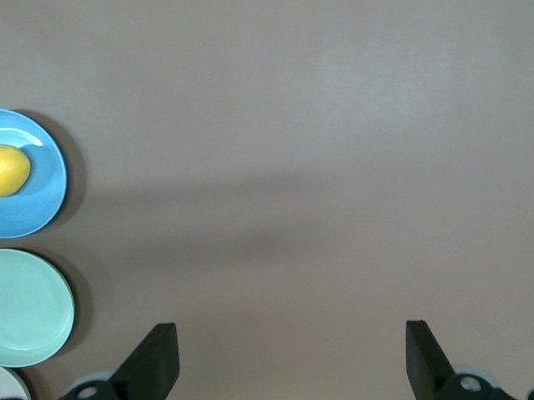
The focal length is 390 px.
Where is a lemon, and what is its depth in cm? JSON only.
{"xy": [9, 169], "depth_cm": 54.0}
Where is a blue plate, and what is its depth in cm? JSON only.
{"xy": [42, 206], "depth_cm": 59.7}
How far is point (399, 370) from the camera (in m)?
0.652
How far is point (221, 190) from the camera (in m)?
0.610
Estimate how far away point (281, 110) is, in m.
0.593
